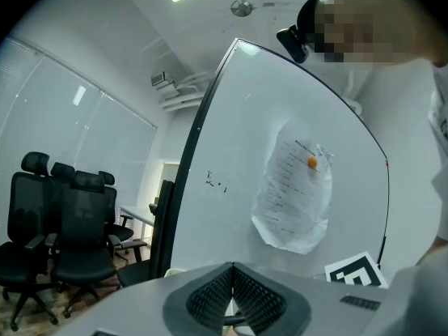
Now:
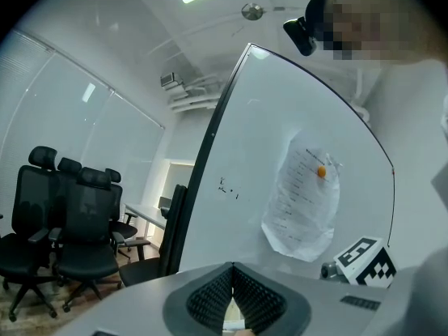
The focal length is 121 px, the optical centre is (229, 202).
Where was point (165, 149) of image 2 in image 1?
[158, 149]
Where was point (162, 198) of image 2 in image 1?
[157, 199]
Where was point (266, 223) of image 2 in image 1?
[256, 215]
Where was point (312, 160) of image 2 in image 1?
[302, 151]
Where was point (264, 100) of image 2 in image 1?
[250, 93]
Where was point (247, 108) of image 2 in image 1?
[234, 102]
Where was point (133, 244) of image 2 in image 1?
[130, 245]
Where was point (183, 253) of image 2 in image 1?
[173, 249]
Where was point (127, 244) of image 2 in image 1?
[123, 247]
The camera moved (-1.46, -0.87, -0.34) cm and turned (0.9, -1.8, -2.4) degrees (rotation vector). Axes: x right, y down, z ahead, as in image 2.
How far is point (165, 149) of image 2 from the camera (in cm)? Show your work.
Match in image 1: (158, 149)
Lens distortion: too large to triangulate
Depth by eye ~ 224.1 cm
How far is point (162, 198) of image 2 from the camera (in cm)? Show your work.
Match in image 1: (157, 199)
Lens distortion: too large to triangulate
Depth by eye ~ 218.5 cm
